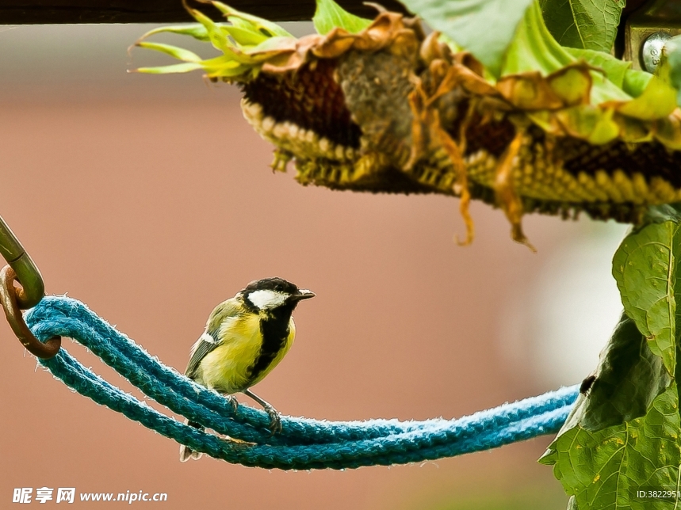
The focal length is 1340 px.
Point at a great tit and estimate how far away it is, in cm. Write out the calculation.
Pixel: (245, 342)
Edge pixels: (180, 459), (282, 279)
Size in the image = √((282 − 180)² + (459 − 279)²) = 207 px
True size ≈ 13.0 cm
Distance = focal length × true size / size in the image = 1340 × 13.0 / 207 = 84.2 cm
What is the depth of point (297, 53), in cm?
43.0
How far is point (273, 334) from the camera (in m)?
0.839
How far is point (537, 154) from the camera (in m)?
0.422
